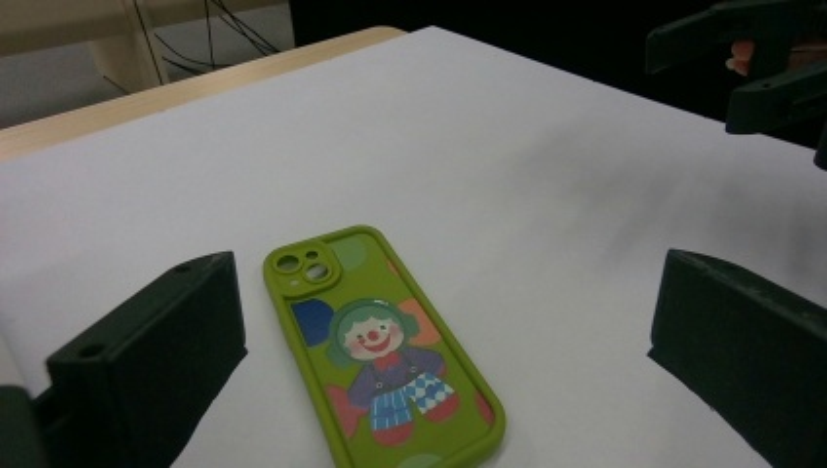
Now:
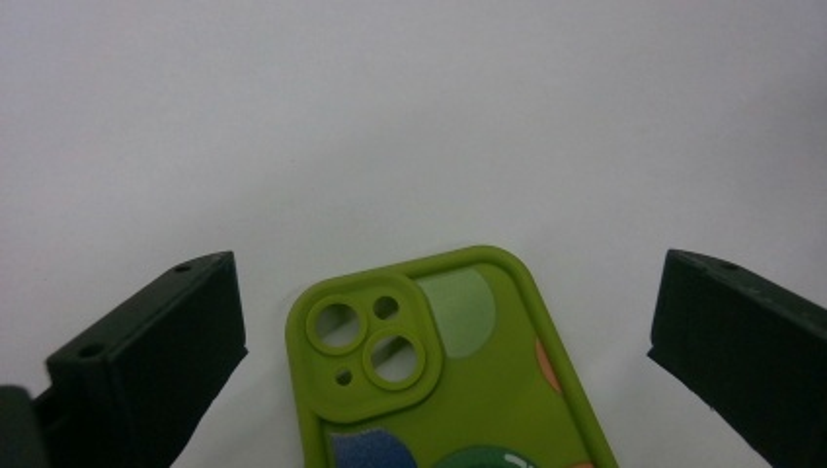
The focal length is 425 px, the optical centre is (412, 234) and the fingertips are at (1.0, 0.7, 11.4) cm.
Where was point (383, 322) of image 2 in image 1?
[311, 260]
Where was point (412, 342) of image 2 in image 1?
[326, 265]
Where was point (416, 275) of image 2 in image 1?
[327, 241]
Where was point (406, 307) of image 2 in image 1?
[322, 254]
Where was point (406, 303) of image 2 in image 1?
[322, 252]
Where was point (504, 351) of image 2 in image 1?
[372, 265]
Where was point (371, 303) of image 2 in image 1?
[304, 254]
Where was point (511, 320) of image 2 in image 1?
[374, 254]
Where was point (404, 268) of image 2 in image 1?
[320, 238]
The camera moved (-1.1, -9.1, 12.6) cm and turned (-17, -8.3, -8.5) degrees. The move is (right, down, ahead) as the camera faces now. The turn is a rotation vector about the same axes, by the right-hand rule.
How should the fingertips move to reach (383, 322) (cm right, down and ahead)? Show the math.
Match in image 1: (311, 260)
Lens distortion: small
Without the rotation = (311, 260) rotated by (17, 8.3, 8.5) degrees = (379, 122)
Disparity in y = 122 − 322 = -200 px
Pixels from centre = 122 − 234 = -112 px
Depth = (focal length × move down − pixels from centre × move ahead) ÷ disparity = (425 × (-9.1) − (-112) × 12.6) ÷ (-200) = (-3867.5 − (-1411.2)) ÷ (-200) = -2456.3 ÷ (-200) = 12.3 cm
Right of the camera = (x − centre x) × depth ÷ focal length = (383 − 412) × 12.3 ÷ 425 = -0.8 cm
Down from the camera = (y − centre y) × depth ÷ focal length = (322 − 234) × 12.3 ÷ 425 = 2.5 cm
From the fingertips = (right, down, depth) − fingertips = (-0.8, 2.5, 12.3) − (1.0, 0.7, 11.4) = (-1.8, 1.8, 0.9) cm
Is that point where the fingertips would close? no
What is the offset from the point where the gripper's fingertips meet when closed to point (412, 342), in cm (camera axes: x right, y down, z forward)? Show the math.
Match in image 1: (326, 265)
Lens distortion: small
Without the rotation = (326, 265) rotated by (17, 8.3, 8.5) degrees = (393, 129)
Disparity in y = 129 − 342 = -213 px
Pixels from centre = 129 − 234 = -105 px
Depth = (focal length × move down − pixels from centre × move ahead) ÷ disparity = (425 × (-9.1) − (-105) × 12.6) ÷ (-213) = (-3867.5 − (-1323)) ÷ (-213) = -2544.5 ÷ (-213) = 11.9 cm
Right of the camera = (x − centre x) × depth ÷ focal length = (412 − 412) × 11.9 ÷ 425 = 0.0 cm
Down from the camera = (y − centre y) × depth ÷ focal length = (342 − 234) × 11.9 ÷ 425 = 3.0 cm
From the fingertips = (right, down, depth) − fingertips = (0.0, 3.0, 11.9) − (1.0, 0.7, 11.4) = (-1.0, 2.3, 0.5) cm
Is that point where the fingertips would close? no
